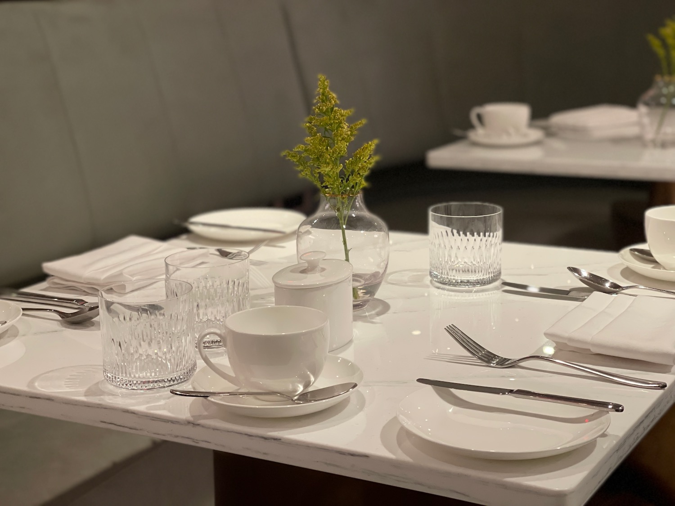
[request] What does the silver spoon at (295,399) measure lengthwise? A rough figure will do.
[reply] Somewhere around 6 inches.
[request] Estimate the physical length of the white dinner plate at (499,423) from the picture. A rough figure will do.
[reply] Approximately 6 inches.
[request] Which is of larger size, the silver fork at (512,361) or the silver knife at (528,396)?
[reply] The bigger one is the silver fork.
